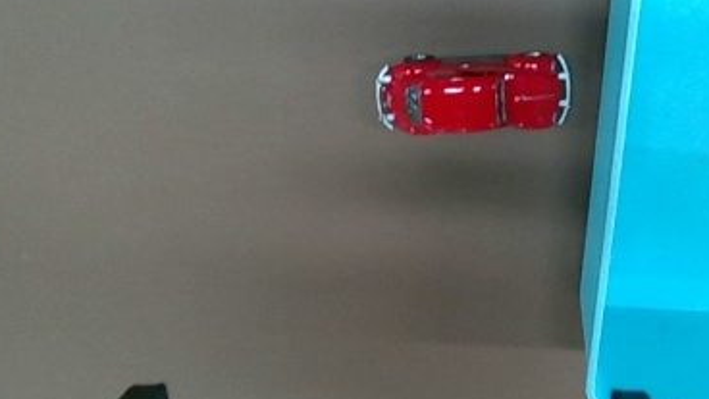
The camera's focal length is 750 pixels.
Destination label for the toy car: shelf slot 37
**Question:** For my lab report, what is the width of the toy at pixel 471,97? No need to be exact.
**Answer:** approx. 0.04 metres

**Question:** What distance separates the toy at pixel 471,97 from the camera? No need to be exact.
**Answer:** approx. 0.43 metres

**Question:** Measure longest side of the toy at pixel 471,97. No need to be exact.
**Answer:** approx. 0.12 metres

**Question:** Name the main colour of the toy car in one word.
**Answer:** Red

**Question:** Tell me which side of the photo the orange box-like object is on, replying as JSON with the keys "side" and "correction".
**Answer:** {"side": "right", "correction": "The box-like object is bright blue, not orange."}

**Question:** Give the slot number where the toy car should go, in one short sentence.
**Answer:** The toy car should go in shelf slot 37.

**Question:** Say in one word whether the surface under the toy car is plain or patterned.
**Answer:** Plain

